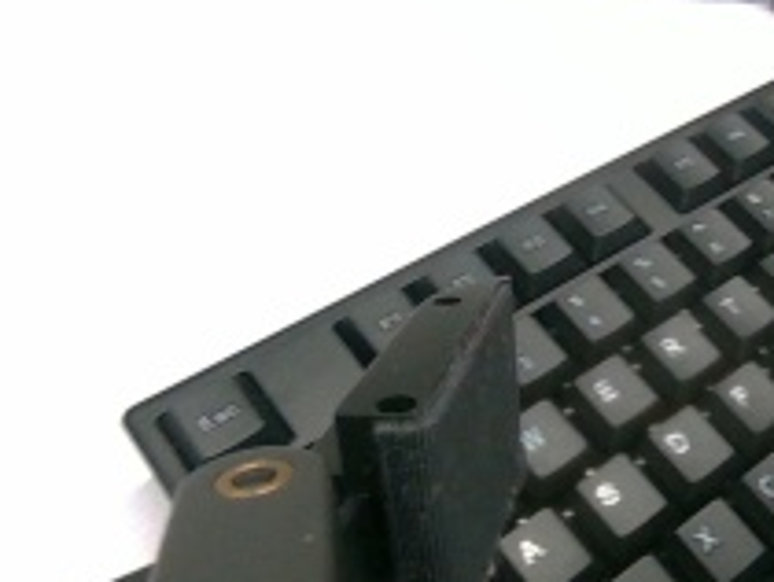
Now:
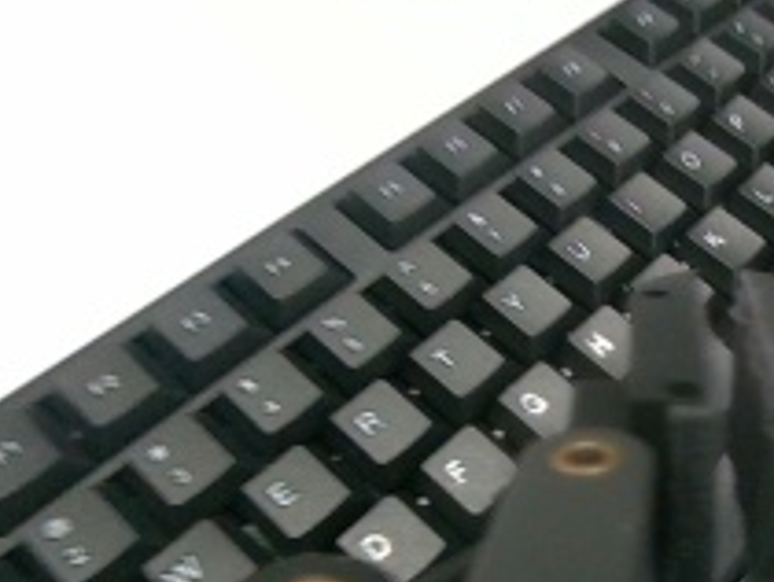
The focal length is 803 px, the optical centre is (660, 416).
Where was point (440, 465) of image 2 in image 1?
[726, 390]
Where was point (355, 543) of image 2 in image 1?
[662, 437]
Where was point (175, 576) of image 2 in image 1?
[525, 440]
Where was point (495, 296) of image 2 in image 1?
[770, 263]
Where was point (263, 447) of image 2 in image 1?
[589, 351]
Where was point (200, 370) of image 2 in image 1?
[537, 281]
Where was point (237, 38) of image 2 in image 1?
[527, 20]
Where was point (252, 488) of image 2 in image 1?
[581, 382]
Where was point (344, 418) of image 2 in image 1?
[651, 340]
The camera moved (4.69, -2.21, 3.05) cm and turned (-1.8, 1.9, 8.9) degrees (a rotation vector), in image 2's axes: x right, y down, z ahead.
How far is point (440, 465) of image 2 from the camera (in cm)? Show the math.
In image 1: (726, 390)
Lens distortion: small
With the camera's turn undone = (726, 390) rotated by (1.8, -1.9, -8.9) degrees = (693, 357)
Parallax in x = 693 − 440 = 253 px
Pixels from centre = 693 − 660 = 33 px
Depth = (focal length × move right − pixels from centre × move ahead) ÷ parallax = (803 × 4.69 − 33 × 3.05) ÷ 253 = (3766.07 − 100.65) ÷ 253 = 3665.42 ÷ 253 = 14.5 cm
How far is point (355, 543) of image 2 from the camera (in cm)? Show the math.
In image 1: (662, 437)
Lens distortion: small
With the camera's turn undone = (662, 437) rotated by (1.8, -1.9, -8.9) degrees = (637, 413)
Parallax in x = 637 − 355 = 282 px
Pixels from centre = 637 − 660 = -23 px
Depth = (focal length × move right − pixels from centre × move ahead) ÷ parallax = (803 × 4.69 − (-23) × 3.05) ÷ 282 = (3766.07 − (-70.15)) ÷ 282 = 3836.22 ÷ 282 = 13.6 cm
